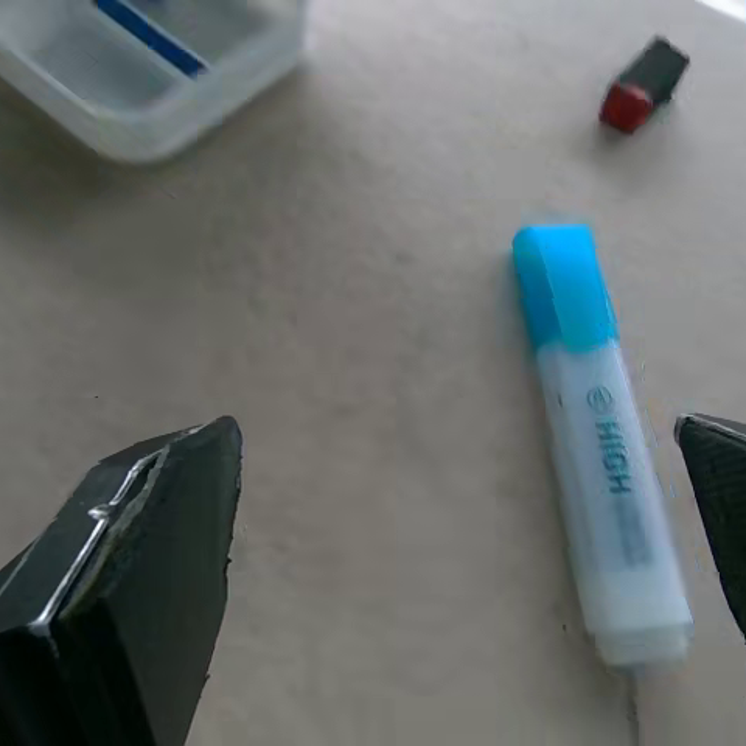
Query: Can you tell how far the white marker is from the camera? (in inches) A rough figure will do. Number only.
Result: 6
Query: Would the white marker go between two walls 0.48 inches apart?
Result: No
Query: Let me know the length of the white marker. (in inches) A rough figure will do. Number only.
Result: 5
